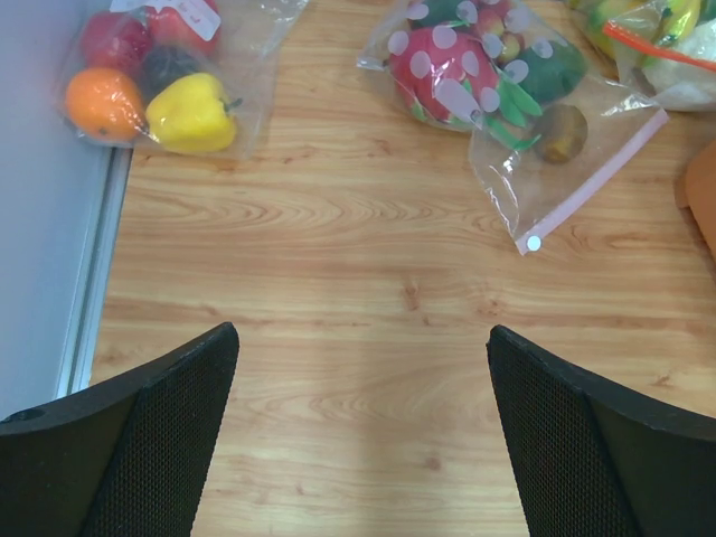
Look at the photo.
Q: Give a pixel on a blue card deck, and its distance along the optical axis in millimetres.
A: I don't see any blue card deck in this image.
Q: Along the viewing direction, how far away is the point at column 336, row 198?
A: 493 mm
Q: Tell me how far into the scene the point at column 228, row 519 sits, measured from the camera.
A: 405 mm
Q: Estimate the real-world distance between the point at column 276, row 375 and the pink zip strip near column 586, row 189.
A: 382 mm
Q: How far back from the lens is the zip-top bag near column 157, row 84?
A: 453 mm
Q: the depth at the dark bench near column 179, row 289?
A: I don't see a dark bench.
